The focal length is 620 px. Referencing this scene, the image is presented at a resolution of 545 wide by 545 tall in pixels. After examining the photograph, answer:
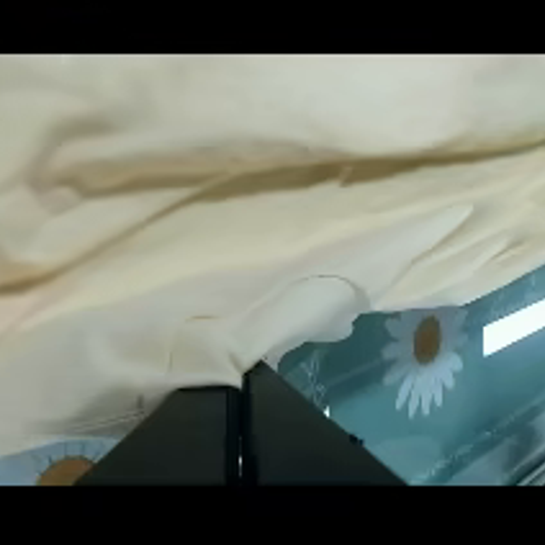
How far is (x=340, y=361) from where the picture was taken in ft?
1.42

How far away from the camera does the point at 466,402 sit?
551 mm

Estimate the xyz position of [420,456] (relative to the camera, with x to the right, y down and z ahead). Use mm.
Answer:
(120, 150, 506)

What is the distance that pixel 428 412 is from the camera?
51.1 centimetres

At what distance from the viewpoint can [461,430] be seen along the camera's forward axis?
1.806ft

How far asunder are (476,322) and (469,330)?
0.53 inches

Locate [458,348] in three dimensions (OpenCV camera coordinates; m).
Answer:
(0.161, 0.066, 0.539)

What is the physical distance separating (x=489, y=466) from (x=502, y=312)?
0.15 m

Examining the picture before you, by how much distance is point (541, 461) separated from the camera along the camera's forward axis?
2.166ft

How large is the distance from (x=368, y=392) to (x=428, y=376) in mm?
74

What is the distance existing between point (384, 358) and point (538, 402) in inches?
10.70

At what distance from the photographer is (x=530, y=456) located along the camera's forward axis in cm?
64.3

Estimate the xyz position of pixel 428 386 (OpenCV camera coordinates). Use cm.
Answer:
(12.6, 9.3, 50.7)

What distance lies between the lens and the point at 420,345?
49.8cm

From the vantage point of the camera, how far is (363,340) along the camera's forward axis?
1.473ft

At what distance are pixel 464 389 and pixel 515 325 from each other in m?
0.10

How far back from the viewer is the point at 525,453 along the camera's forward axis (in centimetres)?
63.6
